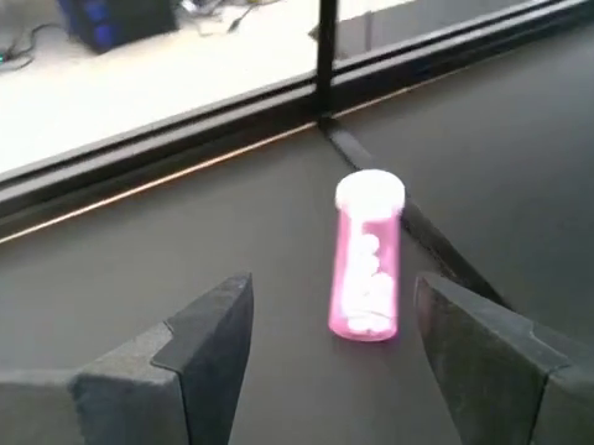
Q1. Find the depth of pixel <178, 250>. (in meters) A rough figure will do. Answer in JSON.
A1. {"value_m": 0.17}

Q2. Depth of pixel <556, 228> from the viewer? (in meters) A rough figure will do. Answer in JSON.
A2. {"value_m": 0.18}

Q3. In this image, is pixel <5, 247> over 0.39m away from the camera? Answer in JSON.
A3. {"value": false}

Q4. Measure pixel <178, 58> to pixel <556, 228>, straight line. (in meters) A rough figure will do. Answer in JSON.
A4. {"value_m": 2.02}

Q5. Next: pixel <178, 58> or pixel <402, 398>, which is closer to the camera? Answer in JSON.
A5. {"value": "pixel <402, 398>"}

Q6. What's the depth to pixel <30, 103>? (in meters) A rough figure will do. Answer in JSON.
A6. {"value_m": 1.69}

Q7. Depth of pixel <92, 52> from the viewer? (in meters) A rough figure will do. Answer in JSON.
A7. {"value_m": 1.96}

